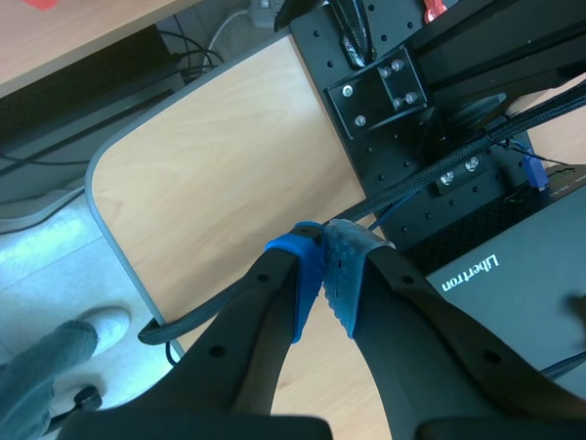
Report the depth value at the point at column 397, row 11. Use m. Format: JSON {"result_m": 0.374}
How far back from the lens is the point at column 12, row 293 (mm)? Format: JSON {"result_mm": 1022}
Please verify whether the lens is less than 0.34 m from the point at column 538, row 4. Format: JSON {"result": true}
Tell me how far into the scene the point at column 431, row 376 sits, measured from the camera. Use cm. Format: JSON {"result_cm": 7.4}
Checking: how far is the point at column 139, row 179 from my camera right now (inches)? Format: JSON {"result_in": 14.0}
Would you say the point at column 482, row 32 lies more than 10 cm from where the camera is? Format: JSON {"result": true}
